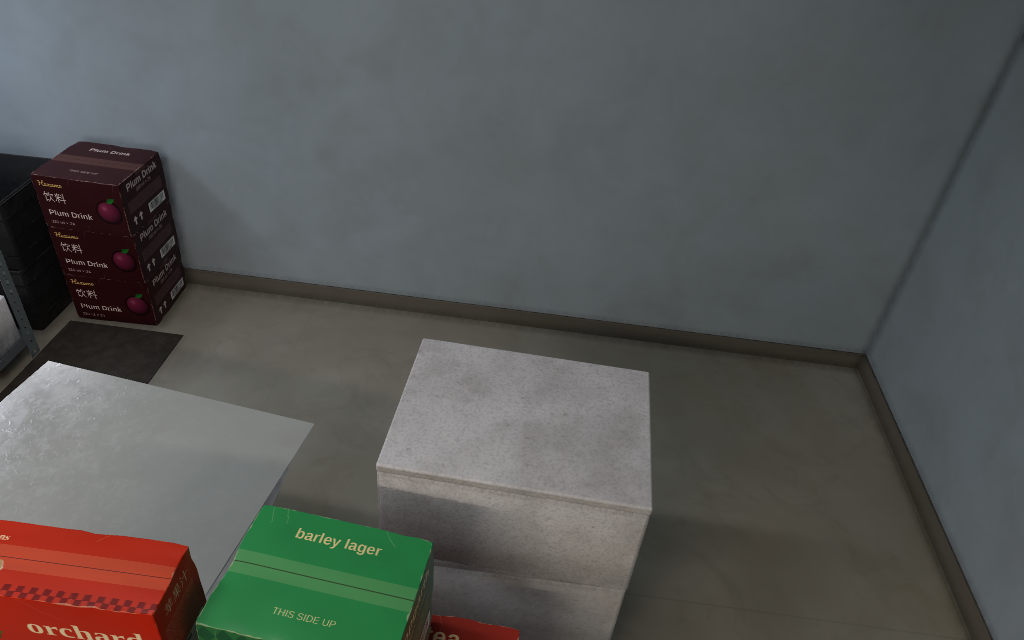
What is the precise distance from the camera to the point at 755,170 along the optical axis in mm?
2758

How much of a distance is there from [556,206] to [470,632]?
1.900 meters

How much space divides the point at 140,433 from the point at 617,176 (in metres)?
1.850

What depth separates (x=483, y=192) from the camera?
2.924 meters

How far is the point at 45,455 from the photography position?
5.935 feet

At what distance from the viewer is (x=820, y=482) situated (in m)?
2.701

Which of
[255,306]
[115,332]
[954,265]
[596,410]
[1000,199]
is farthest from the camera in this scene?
[255,306]

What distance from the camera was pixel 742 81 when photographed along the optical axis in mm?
2568

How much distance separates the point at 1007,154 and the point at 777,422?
4.004 ft

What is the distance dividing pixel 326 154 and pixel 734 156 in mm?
1560

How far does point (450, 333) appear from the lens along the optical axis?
3.207m

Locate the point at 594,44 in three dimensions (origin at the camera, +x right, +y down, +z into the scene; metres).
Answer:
(0.284, -0.949, 2.542)

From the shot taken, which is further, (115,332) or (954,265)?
(115,332)

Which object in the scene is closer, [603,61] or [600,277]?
[603,61]

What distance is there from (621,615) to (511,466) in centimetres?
97.2

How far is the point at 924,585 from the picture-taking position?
7.824 ft

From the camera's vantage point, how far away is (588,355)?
3168 millimetres

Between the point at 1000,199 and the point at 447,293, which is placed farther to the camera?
the point at 447,293

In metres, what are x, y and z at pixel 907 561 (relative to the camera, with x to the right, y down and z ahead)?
(1.316, 0.803, 2.454)

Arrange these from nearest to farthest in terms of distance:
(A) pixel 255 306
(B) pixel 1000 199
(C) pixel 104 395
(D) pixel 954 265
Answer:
1. (C) pixel 104 395
2. (B) pixel 1000 199
3. (D) pixel 954 265
4. (A) pixel 255 306

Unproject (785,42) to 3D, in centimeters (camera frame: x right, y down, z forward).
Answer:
(91.8, -93.2, 247.7)

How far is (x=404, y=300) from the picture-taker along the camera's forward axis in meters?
3.272

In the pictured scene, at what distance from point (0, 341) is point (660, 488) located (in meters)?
2.449
